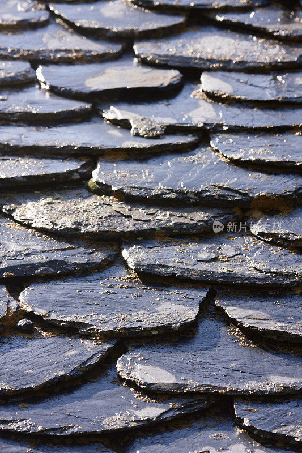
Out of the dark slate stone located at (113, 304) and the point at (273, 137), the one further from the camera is the point at (273, 137).
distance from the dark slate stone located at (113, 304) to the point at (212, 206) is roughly 198 mm
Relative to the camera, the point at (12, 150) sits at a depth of 967 mm.
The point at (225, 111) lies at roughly 998 mm from the camera.
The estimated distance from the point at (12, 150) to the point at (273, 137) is 394 mm.
